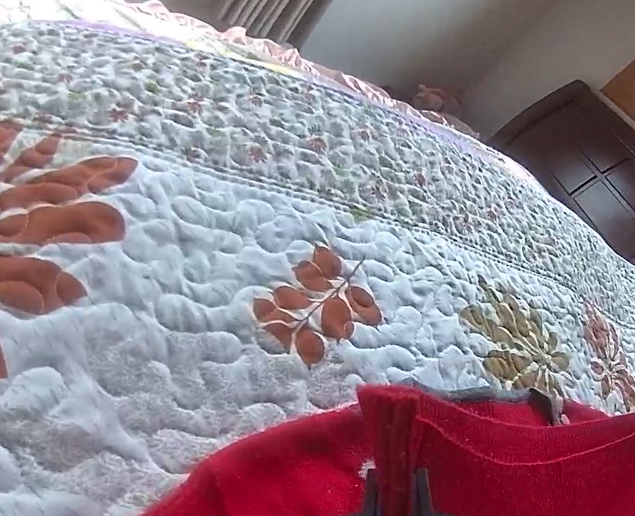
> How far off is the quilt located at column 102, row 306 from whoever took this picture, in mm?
Roughly 174 mm.
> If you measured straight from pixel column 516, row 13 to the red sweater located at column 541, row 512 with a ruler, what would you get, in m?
About 2.280 m.
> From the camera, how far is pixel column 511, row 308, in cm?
Looks like 35.2 cm.
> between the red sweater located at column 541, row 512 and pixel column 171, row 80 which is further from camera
Probably pixel column 171, row 80.
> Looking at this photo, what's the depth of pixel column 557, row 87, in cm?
Roughly 171.3 cm.
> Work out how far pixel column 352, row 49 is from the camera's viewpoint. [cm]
About 181.1 cm.
